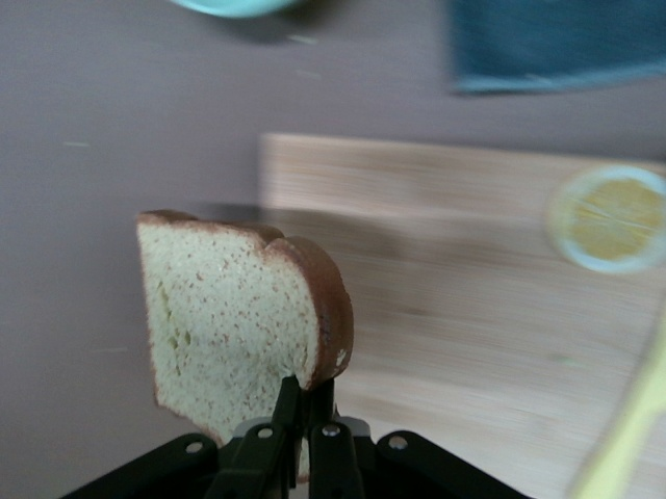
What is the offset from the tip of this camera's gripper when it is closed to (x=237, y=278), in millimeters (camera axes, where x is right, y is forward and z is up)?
(-30, 7, 48)

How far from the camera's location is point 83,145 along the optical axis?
0.321 metres

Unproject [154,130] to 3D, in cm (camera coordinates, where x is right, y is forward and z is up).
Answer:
(-13.4, 29.7, 9.0)

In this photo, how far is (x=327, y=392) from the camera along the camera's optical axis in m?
0.145

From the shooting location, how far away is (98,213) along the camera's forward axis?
0.339 metres

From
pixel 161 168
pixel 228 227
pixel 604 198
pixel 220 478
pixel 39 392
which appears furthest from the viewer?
pixel 39 392

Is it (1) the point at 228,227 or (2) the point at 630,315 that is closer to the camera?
(1) the point at 228,227

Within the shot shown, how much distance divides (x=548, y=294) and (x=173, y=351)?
0.708ft

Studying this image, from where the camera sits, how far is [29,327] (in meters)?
0.418

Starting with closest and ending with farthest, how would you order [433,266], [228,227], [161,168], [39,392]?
1. [228,227]
2. [433,266]
3. [161,168]
4. [39,392]

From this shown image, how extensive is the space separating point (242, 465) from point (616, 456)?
10.60 inches

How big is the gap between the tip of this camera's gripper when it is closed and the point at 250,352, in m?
0.032

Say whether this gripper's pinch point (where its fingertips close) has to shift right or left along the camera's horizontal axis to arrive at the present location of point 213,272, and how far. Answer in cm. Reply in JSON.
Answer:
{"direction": "left", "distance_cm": 4.3}

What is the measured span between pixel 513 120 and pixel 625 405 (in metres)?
0.187

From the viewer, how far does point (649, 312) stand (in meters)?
0.224

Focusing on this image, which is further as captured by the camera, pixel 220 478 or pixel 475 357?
pixel 475 357

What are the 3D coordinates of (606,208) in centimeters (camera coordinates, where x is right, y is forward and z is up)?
(14.4, 21.2, 2.3)

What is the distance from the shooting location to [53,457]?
0.485 meters

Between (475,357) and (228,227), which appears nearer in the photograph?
(228,227)

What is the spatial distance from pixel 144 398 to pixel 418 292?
0.997 feet

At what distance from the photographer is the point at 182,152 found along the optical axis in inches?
11.61

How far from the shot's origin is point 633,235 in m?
0.212

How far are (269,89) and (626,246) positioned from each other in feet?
0.752

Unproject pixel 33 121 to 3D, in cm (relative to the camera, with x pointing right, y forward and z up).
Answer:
(-24.8, 32.8, 10.7)

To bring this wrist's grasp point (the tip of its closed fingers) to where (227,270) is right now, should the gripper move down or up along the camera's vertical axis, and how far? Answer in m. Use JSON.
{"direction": "up", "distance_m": 0.051}

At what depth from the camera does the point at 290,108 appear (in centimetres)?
26.0

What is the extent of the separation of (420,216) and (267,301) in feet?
0.404
